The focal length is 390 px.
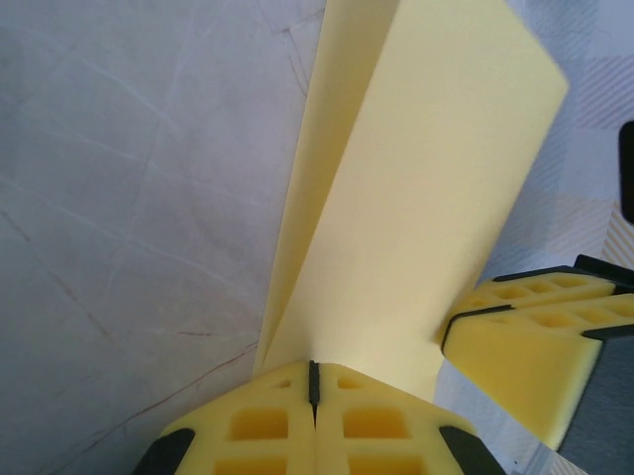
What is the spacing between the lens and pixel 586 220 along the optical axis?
1.114 feet

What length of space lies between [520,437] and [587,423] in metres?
0.281

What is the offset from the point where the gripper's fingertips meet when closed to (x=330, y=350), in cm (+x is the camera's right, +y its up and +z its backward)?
(0.4, 0.7, -0.5)

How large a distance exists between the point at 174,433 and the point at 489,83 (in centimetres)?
11.4

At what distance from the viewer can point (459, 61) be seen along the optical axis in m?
0.099

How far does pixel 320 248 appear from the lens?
0.086 meters

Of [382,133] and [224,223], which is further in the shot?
[382,133]

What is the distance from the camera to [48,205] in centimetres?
4.8

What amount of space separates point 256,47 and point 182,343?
0.052m

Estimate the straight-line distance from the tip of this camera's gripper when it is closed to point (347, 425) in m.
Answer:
0.027

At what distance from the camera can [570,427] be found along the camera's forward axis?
107mm

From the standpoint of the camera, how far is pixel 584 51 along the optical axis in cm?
21.3

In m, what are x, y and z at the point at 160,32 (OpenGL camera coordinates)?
(-0.021, 0.029, -0.053)

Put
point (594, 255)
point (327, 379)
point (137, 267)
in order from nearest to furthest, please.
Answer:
point (137, 267)
point (327, 379)
point (594, 255)

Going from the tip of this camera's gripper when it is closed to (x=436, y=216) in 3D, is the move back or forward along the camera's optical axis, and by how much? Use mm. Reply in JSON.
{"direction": "forward", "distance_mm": 19}

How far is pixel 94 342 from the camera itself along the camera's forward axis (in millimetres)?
56

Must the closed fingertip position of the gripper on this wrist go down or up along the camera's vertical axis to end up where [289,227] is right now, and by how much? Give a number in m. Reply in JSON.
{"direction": "up", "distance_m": 0.038}

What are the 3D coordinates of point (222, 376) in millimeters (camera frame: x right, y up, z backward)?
(-17, -27, -76)

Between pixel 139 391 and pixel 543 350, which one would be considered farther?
pixel 543 350

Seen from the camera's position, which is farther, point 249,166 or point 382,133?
point 382,133

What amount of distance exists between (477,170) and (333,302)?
0.063m

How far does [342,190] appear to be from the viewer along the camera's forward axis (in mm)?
86

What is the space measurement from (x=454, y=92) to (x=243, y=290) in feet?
0.245

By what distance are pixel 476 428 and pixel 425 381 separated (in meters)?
0.109

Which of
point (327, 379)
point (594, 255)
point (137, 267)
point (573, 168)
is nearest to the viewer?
point (137, 267)

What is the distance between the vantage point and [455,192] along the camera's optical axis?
114mm

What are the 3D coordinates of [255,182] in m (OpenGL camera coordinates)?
(-0.010, 0.010, -0.071)
